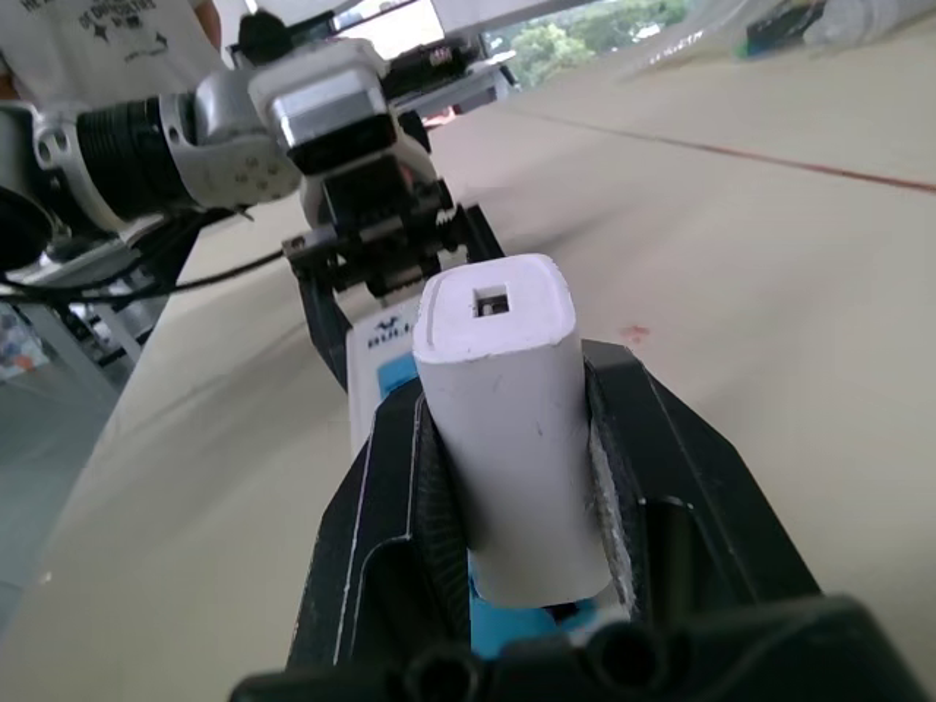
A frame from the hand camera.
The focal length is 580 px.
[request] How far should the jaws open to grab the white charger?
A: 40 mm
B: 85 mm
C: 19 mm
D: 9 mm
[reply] C
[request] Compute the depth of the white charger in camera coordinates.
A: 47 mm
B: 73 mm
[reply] B
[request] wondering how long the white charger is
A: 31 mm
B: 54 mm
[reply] B
